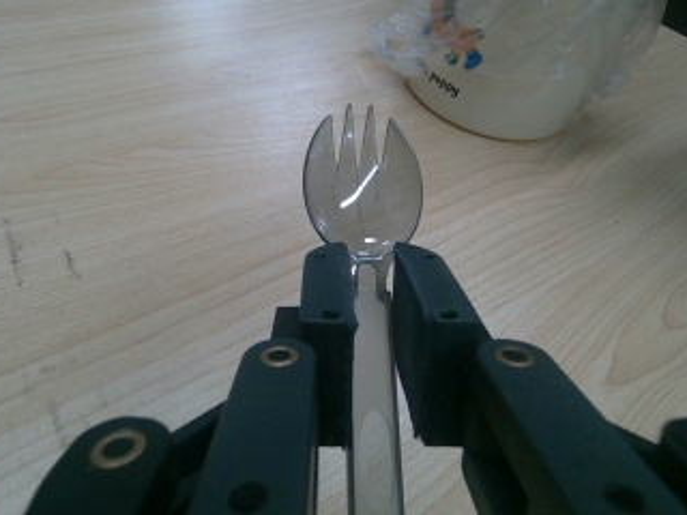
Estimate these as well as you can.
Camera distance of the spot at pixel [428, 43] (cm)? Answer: 29.9 cm
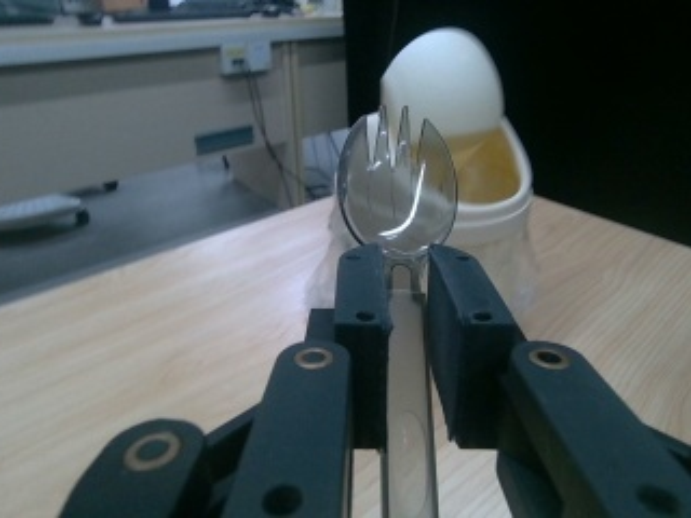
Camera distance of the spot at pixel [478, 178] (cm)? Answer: 34.5 cm
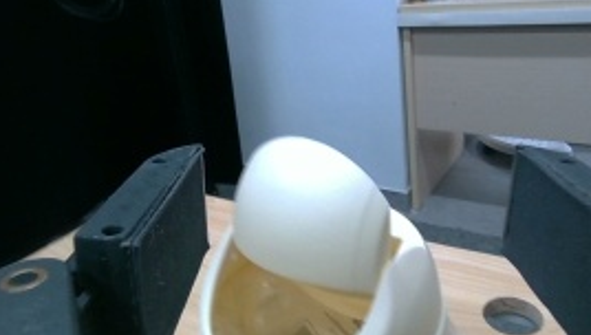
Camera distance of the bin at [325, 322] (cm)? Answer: 28.1 cm
